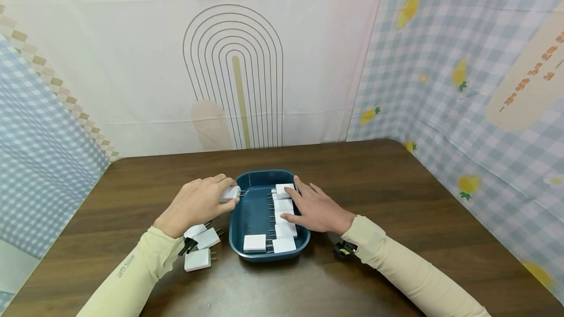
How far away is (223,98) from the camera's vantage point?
591 millimetres

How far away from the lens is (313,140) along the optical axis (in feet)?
2.50

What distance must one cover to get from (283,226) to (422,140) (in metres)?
0.53

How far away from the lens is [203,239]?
1.499 ft

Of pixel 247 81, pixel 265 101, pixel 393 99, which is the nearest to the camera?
pixel 247 81

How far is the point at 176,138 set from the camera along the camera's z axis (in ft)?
2.21

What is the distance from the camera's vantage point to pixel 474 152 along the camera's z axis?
19.32 inches

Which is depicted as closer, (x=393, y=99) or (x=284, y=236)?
(x=284, y=236)

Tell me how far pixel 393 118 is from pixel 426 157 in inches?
7.37

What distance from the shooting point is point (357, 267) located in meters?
0.44

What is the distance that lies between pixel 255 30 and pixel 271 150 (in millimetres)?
389

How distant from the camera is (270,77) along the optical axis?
0.57 m

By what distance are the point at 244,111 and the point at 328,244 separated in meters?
0.46

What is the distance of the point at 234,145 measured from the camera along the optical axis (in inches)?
28.49

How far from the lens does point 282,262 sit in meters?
0.44

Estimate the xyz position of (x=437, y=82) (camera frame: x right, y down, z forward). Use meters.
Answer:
(0.437, -0.235, 0.585)

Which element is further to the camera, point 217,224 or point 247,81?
point 247,81

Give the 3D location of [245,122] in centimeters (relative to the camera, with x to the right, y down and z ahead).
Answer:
(-11.0, -12.5, 66.0)

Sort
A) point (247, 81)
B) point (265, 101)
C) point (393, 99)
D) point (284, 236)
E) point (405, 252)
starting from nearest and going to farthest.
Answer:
point (405, 252), point (284, 236), point (247, 81), point (265, 101), point (393, 99)

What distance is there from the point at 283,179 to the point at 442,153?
1.495ft

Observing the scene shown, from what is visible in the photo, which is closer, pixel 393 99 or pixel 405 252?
pixel 405 252

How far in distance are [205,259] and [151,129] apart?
0.46 m

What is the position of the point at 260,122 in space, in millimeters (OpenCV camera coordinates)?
(-64, -128, 676)
